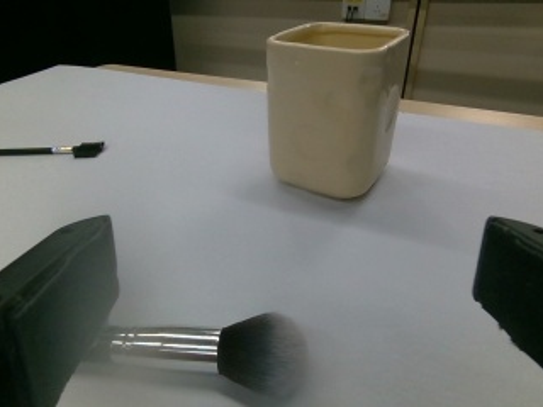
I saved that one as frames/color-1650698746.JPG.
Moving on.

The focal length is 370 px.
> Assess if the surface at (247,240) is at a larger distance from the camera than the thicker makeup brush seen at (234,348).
Yep
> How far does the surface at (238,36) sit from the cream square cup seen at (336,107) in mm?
1530
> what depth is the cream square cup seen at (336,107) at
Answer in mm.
233
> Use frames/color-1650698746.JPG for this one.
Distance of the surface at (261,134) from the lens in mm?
378
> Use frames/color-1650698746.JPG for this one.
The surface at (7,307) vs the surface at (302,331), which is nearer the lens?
surface at (7,307)
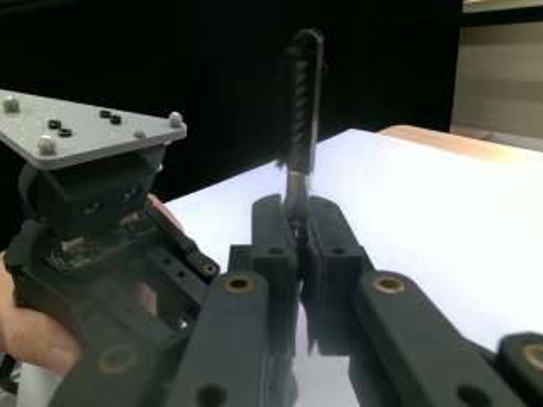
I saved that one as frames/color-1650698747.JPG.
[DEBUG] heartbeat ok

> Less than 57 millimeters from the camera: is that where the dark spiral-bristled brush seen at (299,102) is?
Nope
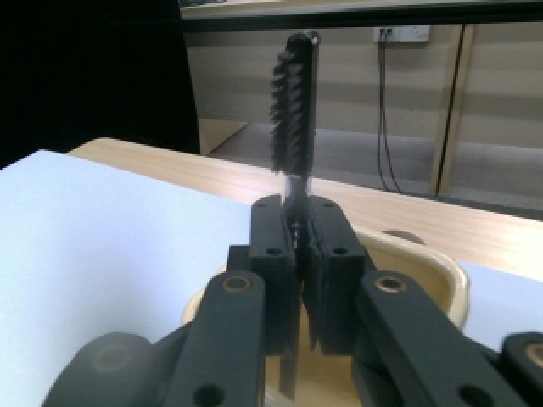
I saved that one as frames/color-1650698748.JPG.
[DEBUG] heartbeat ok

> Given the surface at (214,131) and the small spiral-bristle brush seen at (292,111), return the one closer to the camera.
small spiral-bristle brush seen at (292,111)
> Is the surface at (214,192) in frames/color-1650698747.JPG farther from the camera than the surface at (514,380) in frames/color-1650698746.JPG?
Yep
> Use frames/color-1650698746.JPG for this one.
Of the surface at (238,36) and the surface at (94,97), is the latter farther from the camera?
Nope
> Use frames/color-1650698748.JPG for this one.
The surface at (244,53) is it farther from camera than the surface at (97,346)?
Yep
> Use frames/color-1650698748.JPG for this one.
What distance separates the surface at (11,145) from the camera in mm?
1090
